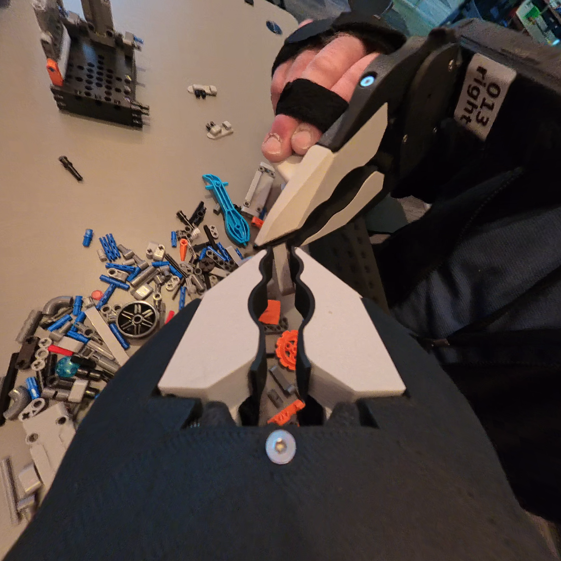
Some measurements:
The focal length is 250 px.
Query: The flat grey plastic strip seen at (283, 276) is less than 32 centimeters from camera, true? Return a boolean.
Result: True
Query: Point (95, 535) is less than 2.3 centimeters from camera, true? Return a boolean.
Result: False
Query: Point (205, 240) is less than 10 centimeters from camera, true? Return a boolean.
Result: False
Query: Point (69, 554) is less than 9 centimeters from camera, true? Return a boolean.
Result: True
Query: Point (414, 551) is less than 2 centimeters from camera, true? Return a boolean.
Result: False
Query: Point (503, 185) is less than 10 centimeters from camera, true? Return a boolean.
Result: False
